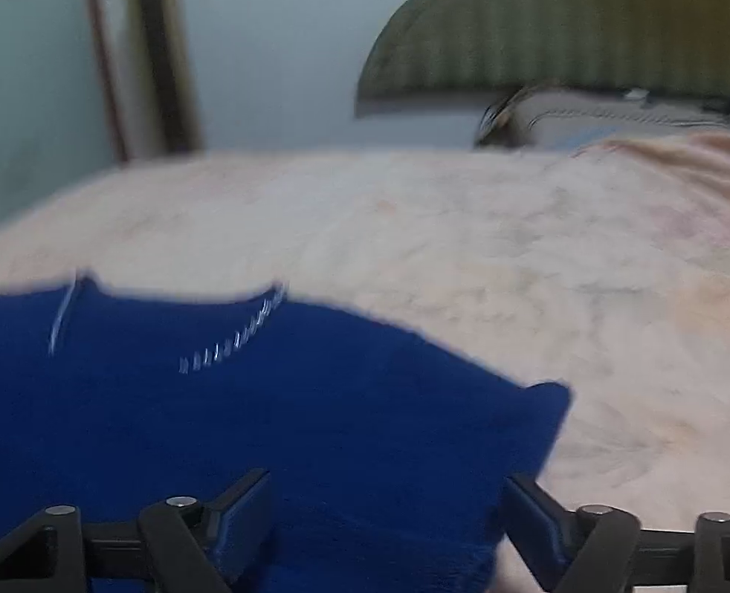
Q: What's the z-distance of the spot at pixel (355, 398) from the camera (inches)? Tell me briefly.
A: The camera is separated from the spot at pixel (355, 398) by 8.8 inches.
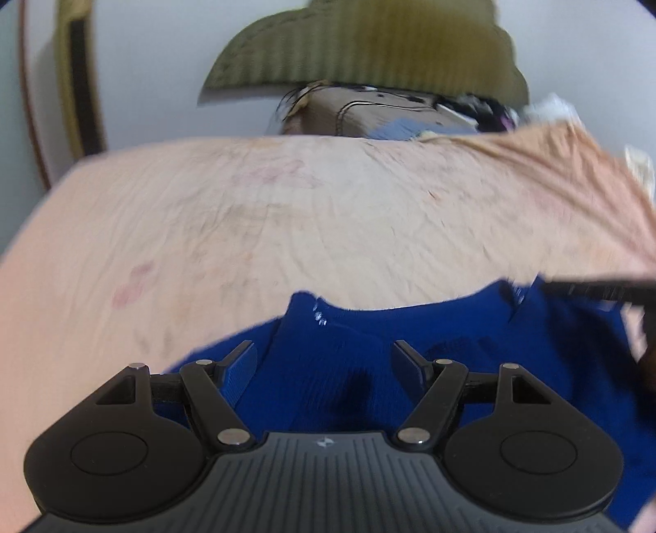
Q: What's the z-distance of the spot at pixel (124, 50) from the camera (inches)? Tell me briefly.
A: The camera is separated from the spot at pixel (124, 50) by 27.2 inches.
